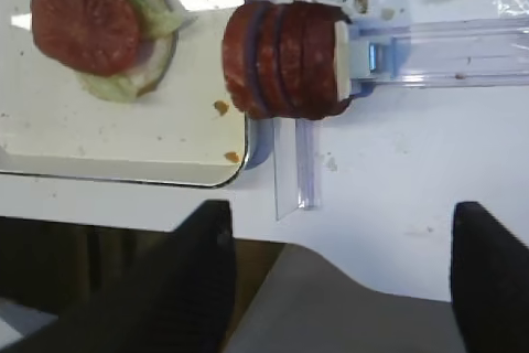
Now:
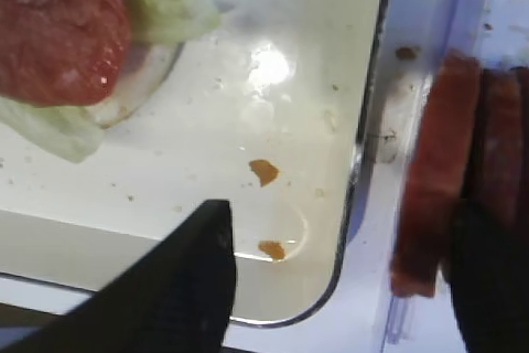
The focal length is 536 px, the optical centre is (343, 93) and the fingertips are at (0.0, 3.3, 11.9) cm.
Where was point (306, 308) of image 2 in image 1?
[234, 172]
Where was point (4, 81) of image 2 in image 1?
[91, 65]
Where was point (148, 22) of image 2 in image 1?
[149, 26]
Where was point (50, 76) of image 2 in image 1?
[108, 56]
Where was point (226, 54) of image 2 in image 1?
[196, 45]
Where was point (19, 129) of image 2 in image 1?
[99, 93]
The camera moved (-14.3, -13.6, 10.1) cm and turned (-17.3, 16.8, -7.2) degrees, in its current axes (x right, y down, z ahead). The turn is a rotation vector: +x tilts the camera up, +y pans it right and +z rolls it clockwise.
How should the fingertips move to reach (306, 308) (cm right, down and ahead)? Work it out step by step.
In image 1: (234, 172)
Lens distortion: small
With the camera's turn undone = (234, 172) rotated by (17.3, -16.8, 7.2) degrees = (53, -19)
Disparity in y = -19 - 308 = -327 px
Pixels from centre = -19 - 93 = -112 px
Depth = (focal length · move down - pixels from centre · move ahead) / disparity = (536 · (-13.6) - (-112) · 10.1) / (-327) = (-7289.6 - (-1131.2)) / (-327) = -6158.4 / (-327) = 18.8 cm
Right of the camera = (x - centre x) · depth / focal length = (306 - 343) · 18.8 / 536 = -1.3 cm
Down from the camera = (y - centre y) · depth / focal length = (308 - 93) · 18.8 / 536 = 7.5 cm
From the fingertips = (right, down, depth) - fingertips = (-1.3, 7.5, 18.8) - (0.0, 3.3, 11.9) = (-1.3, 4.2, 6.9) cm
If I closed now, would that point be between the fingertips? no
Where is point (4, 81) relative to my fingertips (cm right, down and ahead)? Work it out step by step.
In image 1: (91, 65)
Lens distortion: small
With the camera's turn undone = (91, 65) rotated by (17.3, -16.8, 7.2) degrees = (-155, -188)
Disparity in y = -188 - 81 = -269 px
Pixels from centre = -188 - 93 = -281 px
Depth = (focal length · move down - pixels from centre · move ahead) / disparity = (536 · (-13.6) - (-281) · 10.1) / (-269) = (-7289.6 - (-2838.1)) / (-269) = -4451.5 / (-269) = 16.5 cm
Right of the camera = (x - centre x) · depth / focal length = (4 - 343) · 16.5 / 536 = -10.4 cm
Down from the camera = (y - centre y) · depth / focal length = (81 - 93) · 16.5 / 536 = -0.4 cm
From the fingertips = (right, down, depth) - fingertips = (-10.4, -0.4, 16.5) - (0.0, 3.3, 11.9) = (-10.4, -3.7, 4.6) cm
If I closed now, would that point be between the fingertips? no
